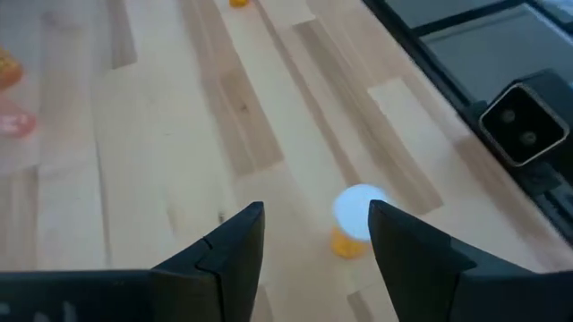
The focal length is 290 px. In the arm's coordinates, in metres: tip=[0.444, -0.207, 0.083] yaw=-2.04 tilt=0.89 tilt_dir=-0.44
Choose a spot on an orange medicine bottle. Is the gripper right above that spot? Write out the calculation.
Orange medicine bottle: pixel (356, 223)
Going straight down, the gripper lands at: (311, 262)
Gap right in the image ≈ 0.019 m
Gap up in the image ≈ 0.004 m
Image right, in the arm's axes = (cos(yaw), sin(yaw)) = (cos(-2.04), sin(-2.04)) = (-0.452, -0.892)
Image up, in the arm's axes = (-sin(yaw), cos(yaw)) = (0.892, -0.452)
Move = gap right × image right + gap up × image up = 0.019 × (-0.452, -0.892) + 0.004 × (0.892, -0.452) = (-0.005, -0.019) m
New position = tip + move = (0.444, -0.207) + (-0.005, -0.019) = (0.439, -0.226) m
Length of the move = √((-0.005)² + (-0.019)²) = 0.01965 m
Lined up (within 0.02 m)? 0.01965 < 0.02, so yes
